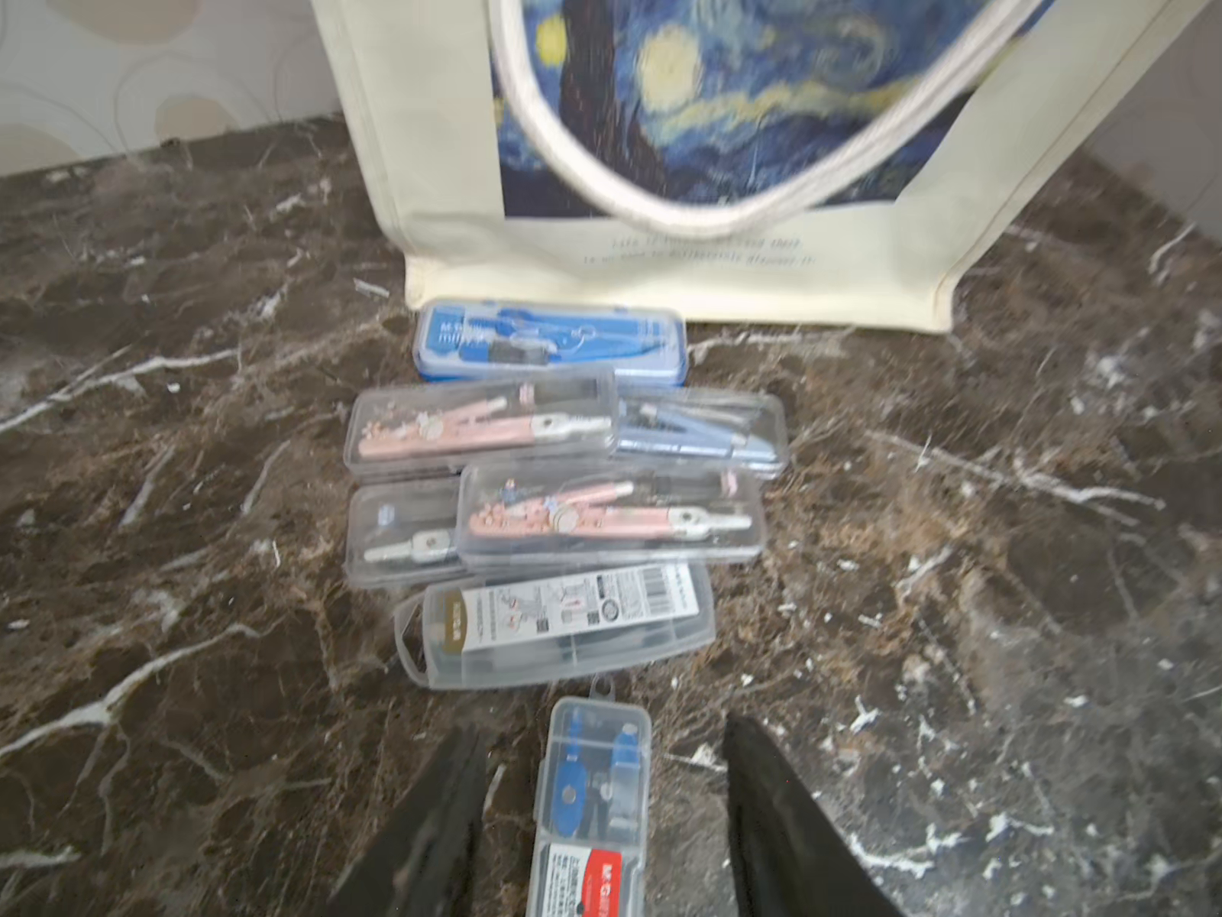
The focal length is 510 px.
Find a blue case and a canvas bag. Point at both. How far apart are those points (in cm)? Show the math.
Blue case: pixel (473, 338), depth: about 29.6 cm
Canvas bag: pixel (707, 93), depth: about 23.5 cm
Difference across the image: about 15.3 cm
Depth difference = 29.6 - 23.5 = 6.1 cm
Distance = sqrt(difference across the image^2 + depth difference^2) = sqrt(15.3^2 + 6.1^2) = 16.5 cm
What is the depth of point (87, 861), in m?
0.19
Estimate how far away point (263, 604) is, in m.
0.23
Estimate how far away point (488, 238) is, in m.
0.28
